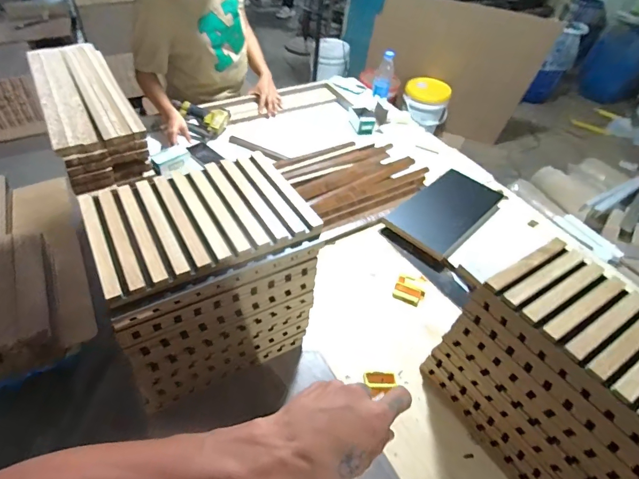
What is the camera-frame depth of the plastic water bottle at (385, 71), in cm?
140.6
